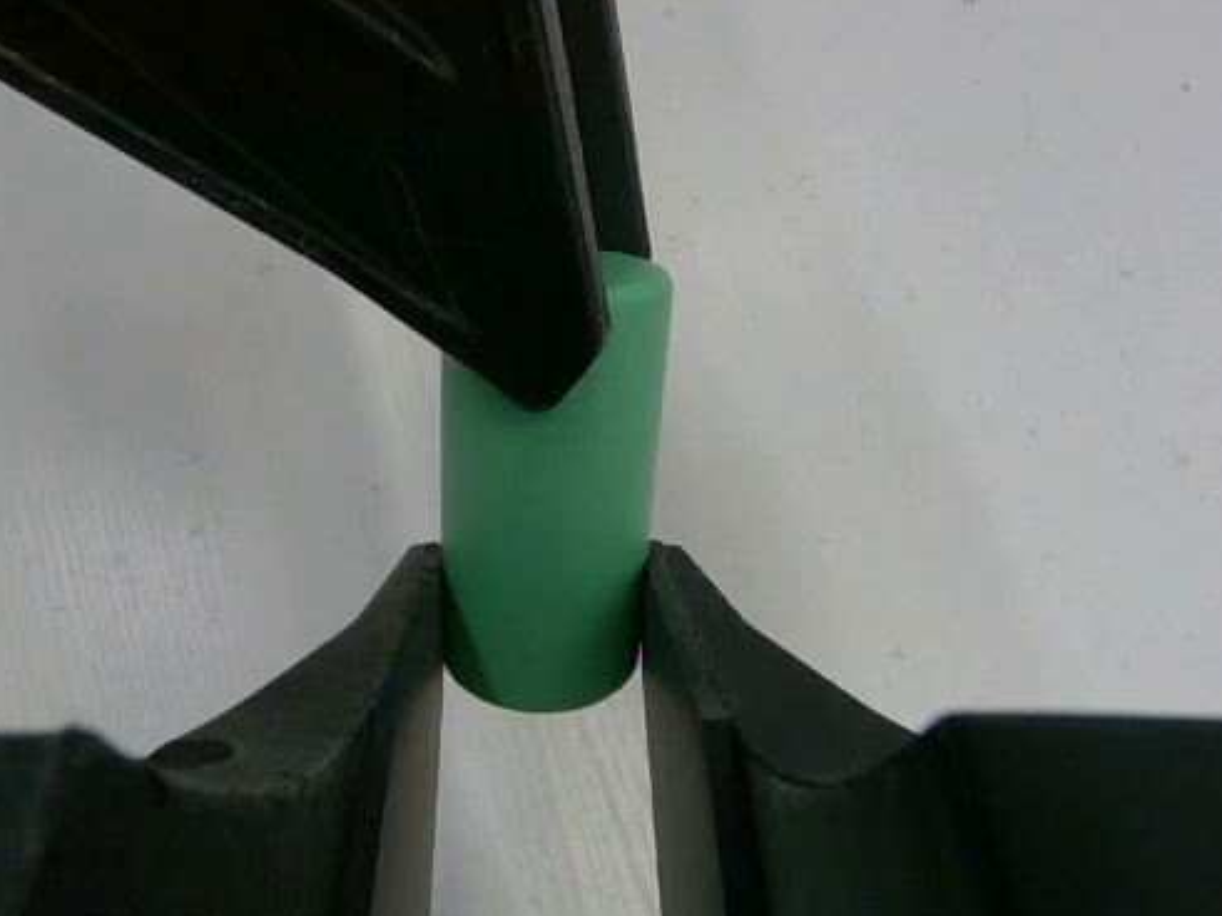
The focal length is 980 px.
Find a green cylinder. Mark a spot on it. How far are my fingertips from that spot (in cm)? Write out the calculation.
Where the fingertips would meet: at (553, 544), depth ≈ 14.9 cm
Green cylinder: at (546, 491), depth ≈ 12.4 cm
Ahead = object depth − fingertip depth = 12.4 − 14.9 = -2.5 cm
Right of the fingertips ≈ -0.1 cm
Down from the fingertips ≈ -1.0 cm
Total distance = √(ahead² + right² + down²) = √((-2.5)² + (-0.1)² + (-1.0)²) = 2.7 cm
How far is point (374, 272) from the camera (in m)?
0.102
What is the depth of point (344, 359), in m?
0.321
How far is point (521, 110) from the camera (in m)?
0.098
